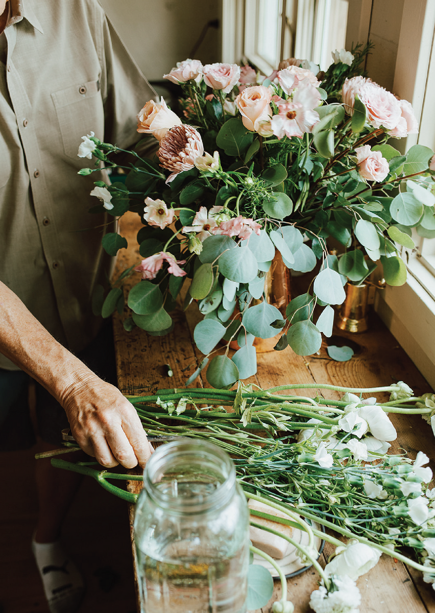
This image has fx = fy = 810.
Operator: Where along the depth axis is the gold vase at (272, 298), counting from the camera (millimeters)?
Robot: approximately 1311 millimeters
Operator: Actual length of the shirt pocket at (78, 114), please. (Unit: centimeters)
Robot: approximately 14.0 centimeters
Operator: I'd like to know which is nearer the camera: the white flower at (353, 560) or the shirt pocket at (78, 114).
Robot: the white flower
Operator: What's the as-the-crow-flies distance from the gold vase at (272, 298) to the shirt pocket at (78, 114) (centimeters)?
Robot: approximately 51.5 centimeters
